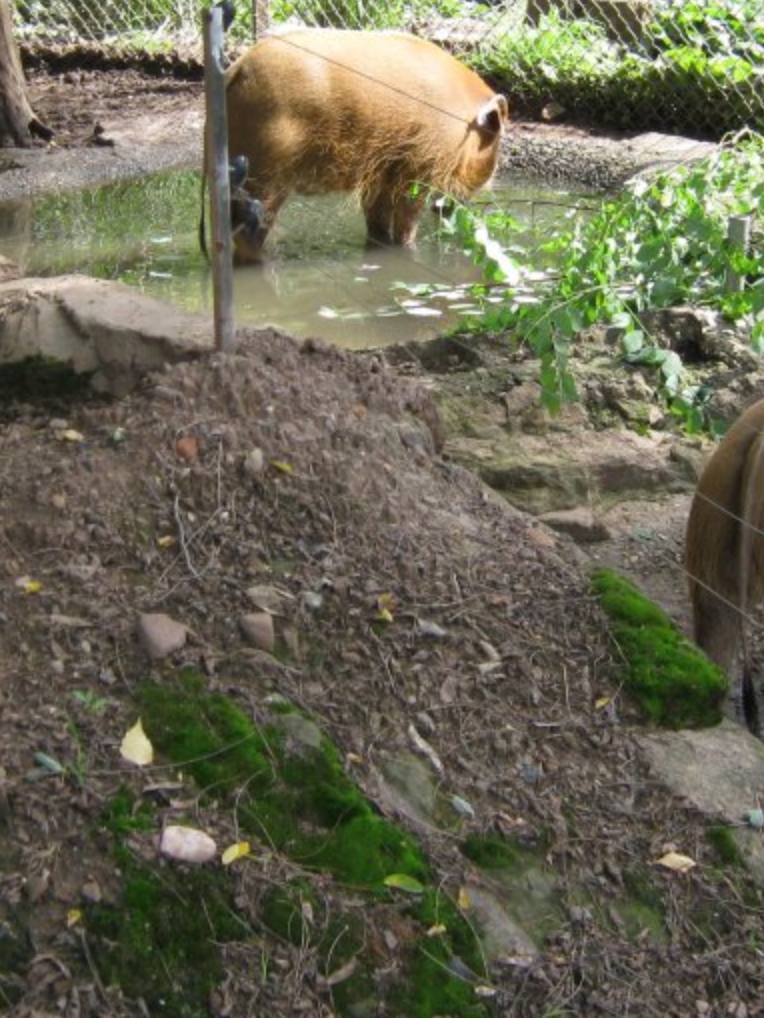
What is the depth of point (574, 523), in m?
4.590
